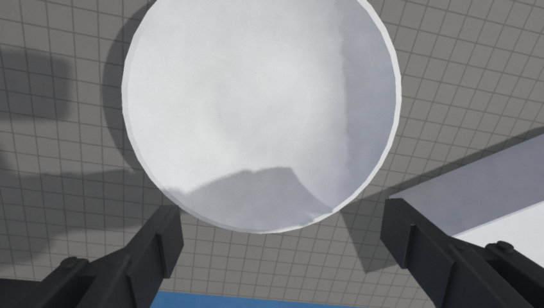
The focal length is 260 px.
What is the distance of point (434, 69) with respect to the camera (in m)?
0.181

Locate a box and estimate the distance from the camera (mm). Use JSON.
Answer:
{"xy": [490, 199], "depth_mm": 170}

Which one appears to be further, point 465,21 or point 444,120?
point 444,120

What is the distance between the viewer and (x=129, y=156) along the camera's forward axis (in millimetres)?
188

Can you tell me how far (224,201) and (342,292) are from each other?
159 millimetres

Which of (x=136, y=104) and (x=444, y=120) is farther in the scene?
(x=444, y=120)

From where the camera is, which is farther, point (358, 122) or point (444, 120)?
point (444, 120)

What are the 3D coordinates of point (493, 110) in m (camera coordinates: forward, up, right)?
(0.195, 0.032, 0.166)

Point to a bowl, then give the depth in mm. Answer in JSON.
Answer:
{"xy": [261, 107], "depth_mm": 178}

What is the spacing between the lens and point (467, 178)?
19.5cm

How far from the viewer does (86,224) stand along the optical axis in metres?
0.204

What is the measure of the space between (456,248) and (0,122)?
0.264 metres

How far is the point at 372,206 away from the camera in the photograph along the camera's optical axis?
217 mm

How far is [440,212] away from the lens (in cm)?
17.8

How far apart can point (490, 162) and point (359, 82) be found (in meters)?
0.131

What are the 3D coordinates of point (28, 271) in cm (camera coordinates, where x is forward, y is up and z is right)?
(21.6, -9.8, -20.2)

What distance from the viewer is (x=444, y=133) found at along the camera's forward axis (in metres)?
0.198

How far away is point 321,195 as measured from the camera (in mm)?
176

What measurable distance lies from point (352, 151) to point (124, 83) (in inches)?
5.46
